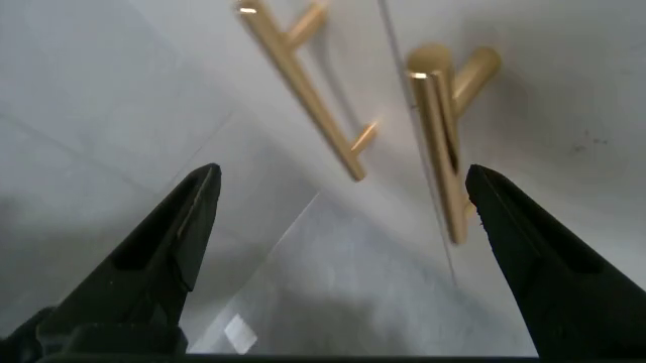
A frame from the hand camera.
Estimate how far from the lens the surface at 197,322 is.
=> Approximately 87.9 cm.
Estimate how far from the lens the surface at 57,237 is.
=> Approximately 53.9 cm.
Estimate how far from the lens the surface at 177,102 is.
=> Approximately 55.2 cm.
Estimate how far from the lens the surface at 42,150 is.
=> Approximately 46.8 cm.
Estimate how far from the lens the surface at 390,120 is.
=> Approximately 22.5 cm.
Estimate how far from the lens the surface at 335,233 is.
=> Approximately 85.2 cm.
